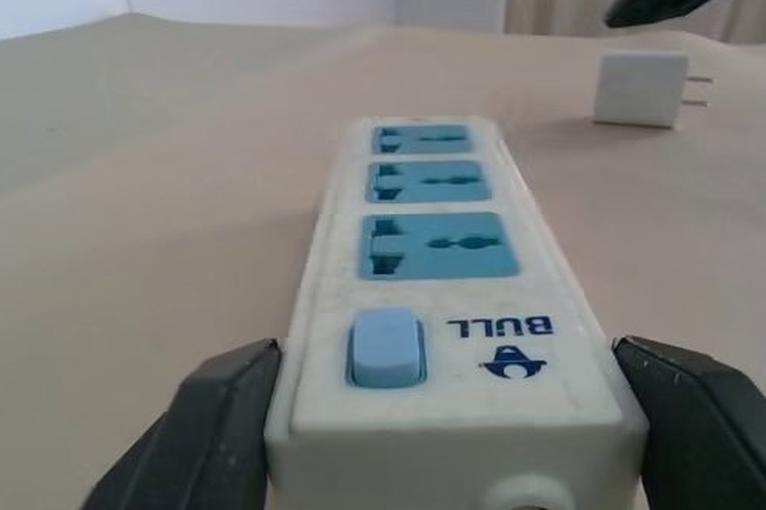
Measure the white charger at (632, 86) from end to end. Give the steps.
True size ≈ 4.3 cm
Edge pixels: (598, 84), (681, 91)
Apparent size = √((681 − 598)² + (91 − 84)²) = 83 px
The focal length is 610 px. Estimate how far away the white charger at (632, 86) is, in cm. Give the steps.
Distance = focal length × true size / apparent size = 610 × 4.3 / 83 = 31.6 cm
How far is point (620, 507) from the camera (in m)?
0.09
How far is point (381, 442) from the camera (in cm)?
8.8
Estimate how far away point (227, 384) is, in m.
0.08
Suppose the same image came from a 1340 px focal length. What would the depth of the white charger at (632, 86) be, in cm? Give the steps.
Distance = focal length × true size / apparent size = 1340 × 4.3 / 83 = 69.4 cm
